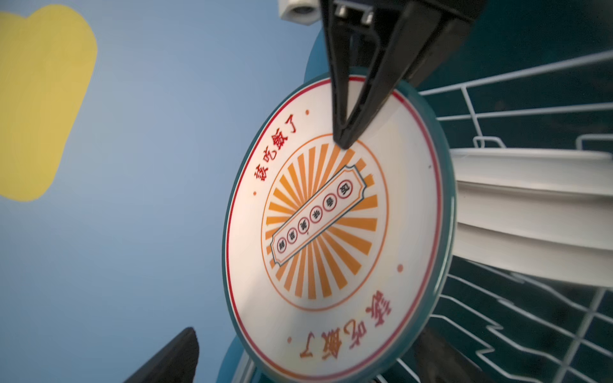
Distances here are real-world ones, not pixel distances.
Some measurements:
The straight-line distance between the spot at 185,183 and the spot at 418,309 is 42 centimetres.
The depth at the spot at 146,121 is 35 centimetres.
In the real scene, the spot at 54,304 and the spot at 146,121 are separated by 31 centimetres, point to point.
Out of the spot at 418,309 and the spot at 54,304, the one further from the camera is the spot at 54,304.
